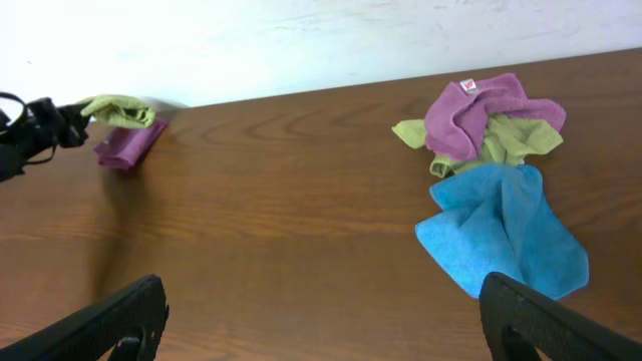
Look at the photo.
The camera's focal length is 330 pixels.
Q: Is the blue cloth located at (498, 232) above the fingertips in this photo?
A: yes
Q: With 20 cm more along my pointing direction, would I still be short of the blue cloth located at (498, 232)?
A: yes
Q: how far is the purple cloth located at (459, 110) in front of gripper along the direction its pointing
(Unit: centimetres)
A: ~39.7 cm
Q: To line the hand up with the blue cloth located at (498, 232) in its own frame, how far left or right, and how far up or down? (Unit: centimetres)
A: right by 22.3 cm, down by 15.7 cm
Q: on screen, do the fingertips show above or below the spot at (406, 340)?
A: above
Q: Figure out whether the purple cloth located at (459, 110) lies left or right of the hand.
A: right
